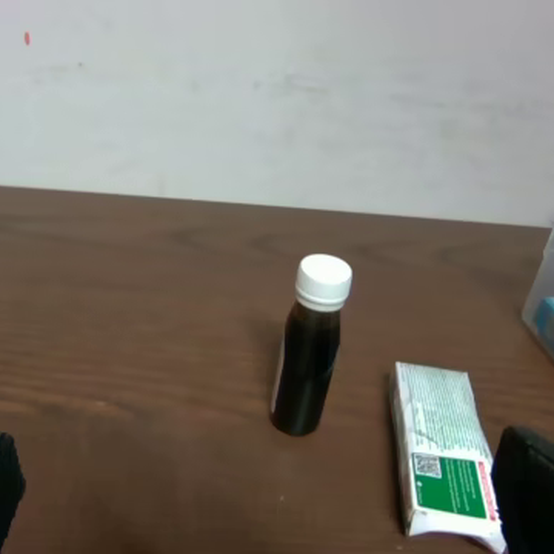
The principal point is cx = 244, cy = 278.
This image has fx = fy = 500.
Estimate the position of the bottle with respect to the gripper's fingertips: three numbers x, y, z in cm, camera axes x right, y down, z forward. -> (3.8, 0.1, 18.6)
